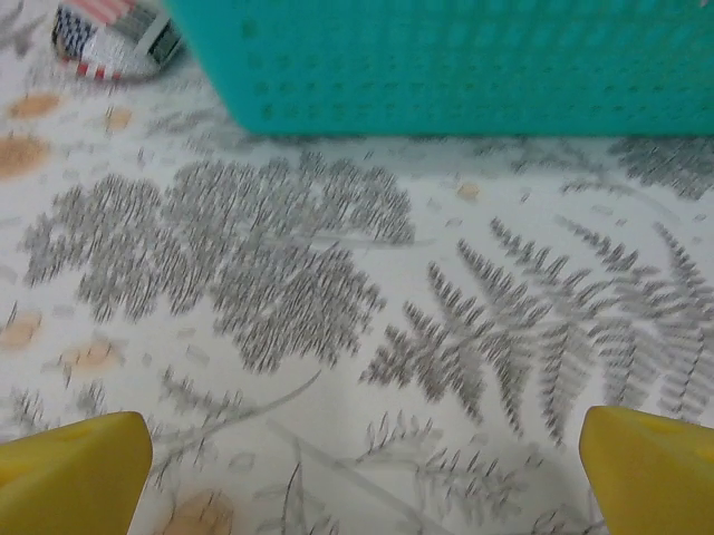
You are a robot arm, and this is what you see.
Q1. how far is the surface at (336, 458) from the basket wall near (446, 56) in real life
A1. 14.7 cm

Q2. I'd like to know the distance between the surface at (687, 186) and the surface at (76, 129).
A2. 29.3 cm

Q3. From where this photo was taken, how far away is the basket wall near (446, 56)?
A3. 16.4 cm

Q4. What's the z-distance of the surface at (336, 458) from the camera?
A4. 12.9 cm

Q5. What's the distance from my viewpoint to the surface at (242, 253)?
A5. 17.0 cm

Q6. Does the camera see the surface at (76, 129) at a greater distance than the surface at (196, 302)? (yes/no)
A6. Yes

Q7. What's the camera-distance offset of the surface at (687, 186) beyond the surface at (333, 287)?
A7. 3.9 cm

